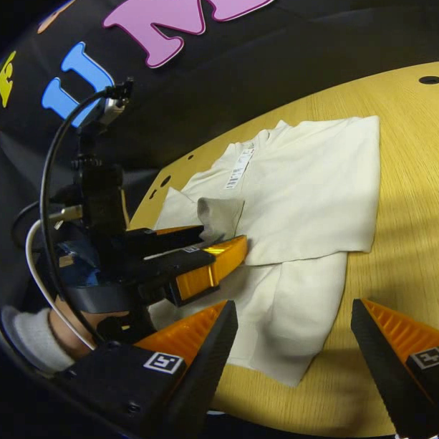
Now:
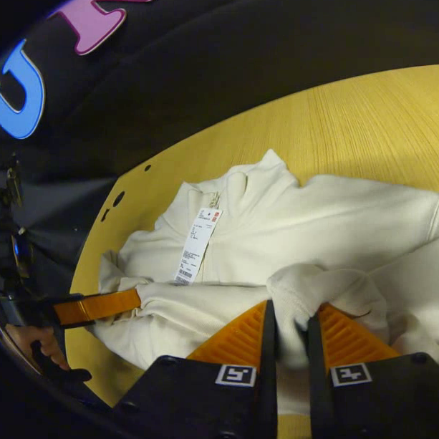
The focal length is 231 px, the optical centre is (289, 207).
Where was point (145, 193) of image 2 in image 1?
[195, 163]
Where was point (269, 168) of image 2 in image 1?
[280, 127]
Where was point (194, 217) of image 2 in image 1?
[240, 154]
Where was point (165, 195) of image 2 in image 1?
[213, 159]
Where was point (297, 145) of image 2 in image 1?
[294, 119]
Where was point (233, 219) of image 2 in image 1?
[260, 151]
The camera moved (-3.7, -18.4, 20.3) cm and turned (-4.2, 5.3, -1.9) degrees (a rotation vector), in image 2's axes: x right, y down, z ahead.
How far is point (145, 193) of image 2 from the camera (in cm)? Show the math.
Match in image 1: (195, 163)
Lens distortion: too large to triangulate
Depth by eye ≈ 43.5 cm
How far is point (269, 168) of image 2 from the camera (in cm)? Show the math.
Match in image 1: (280, 127)
Lens distortion: too large to triangulate
Depth by eye ≈ 27.5 cm
